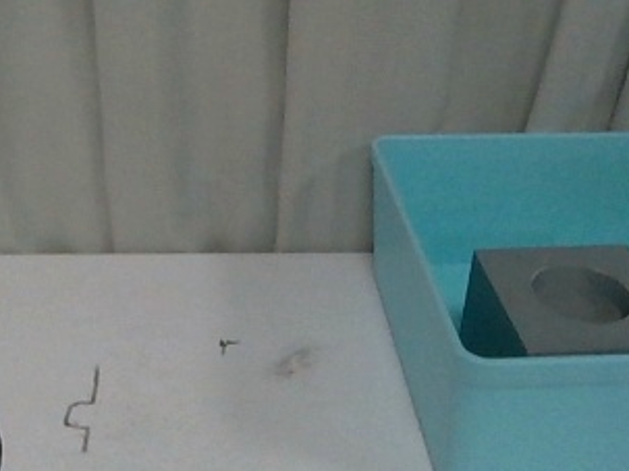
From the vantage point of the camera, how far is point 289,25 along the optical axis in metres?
0.507

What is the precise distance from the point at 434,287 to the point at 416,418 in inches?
4.01

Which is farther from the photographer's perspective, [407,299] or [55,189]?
[55,189]

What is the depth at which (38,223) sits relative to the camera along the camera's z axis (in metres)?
0.594

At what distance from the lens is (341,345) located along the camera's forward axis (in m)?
0.532

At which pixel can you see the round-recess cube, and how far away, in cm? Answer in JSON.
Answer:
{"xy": [582, 299], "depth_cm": 45.2}

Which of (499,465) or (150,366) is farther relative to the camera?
(150,366)

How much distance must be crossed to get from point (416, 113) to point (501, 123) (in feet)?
0.214

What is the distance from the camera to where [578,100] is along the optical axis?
0.570m

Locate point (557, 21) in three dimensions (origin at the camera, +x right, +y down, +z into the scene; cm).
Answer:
(15.1, -13.4, 53.3)

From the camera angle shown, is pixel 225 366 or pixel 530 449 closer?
pixel 530 449

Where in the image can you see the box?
(578, 440)

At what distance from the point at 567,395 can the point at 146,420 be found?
0.229m

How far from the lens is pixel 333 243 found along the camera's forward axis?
62.1cm

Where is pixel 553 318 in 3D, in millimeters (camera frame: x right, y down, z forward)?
(116, 41, 416)

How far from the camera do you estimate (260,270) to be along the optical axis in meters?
0.601

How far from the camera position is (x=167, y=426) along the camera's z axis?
1.519 ft

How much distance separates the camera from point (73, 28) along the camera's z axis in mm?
511

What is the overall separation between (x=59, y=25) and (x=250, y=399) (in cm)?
25.9
